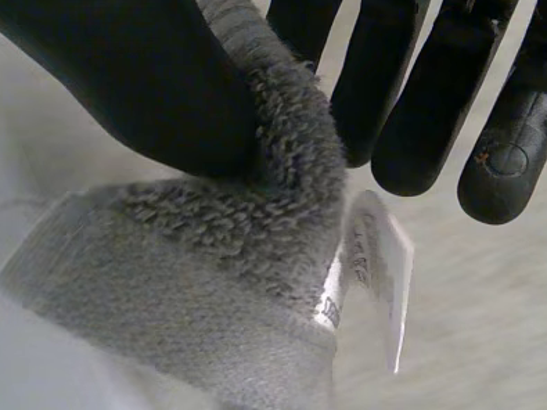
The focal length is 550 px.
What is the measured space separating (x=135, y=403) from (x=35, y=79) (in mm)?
376

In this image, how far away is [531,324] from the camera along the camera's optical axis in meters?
0.471

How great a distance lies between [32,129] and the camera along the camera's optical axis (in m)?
0.637

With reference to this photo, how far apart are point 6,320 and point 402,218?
34.9 cm

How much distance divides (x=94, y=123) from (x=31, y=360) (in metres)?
0.272

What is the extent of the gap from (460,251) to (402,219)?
62 millimetres

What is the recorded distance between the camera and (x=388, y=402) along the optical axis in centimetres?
49.3

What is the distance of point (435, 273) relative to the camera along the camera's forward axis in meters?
0.499

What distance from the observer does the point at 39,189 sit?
62.3cm

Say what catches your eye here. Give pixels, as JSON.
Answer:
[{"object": "white label", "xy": [374, 270]}]

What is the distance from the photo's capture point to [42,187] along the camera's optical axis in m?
0.622

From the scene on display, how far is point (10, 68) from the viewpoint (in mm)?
657

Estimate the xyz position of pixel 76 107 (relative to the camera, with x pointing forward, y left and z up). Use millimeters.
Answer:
(627, 216, 108)

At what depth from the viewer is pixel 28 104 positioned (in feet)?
2.111

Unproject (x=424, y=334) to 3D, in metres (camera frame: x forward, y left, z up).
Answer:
(0.494, -0.140, -0.120)
